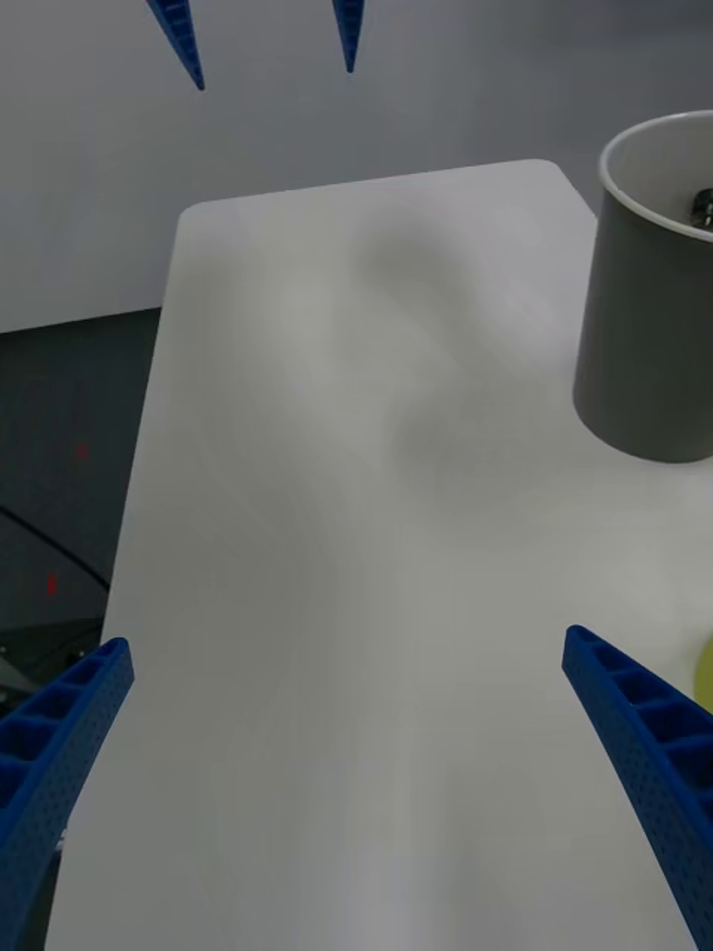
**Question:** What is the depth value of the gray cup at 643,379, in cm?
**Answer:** about 48 cm

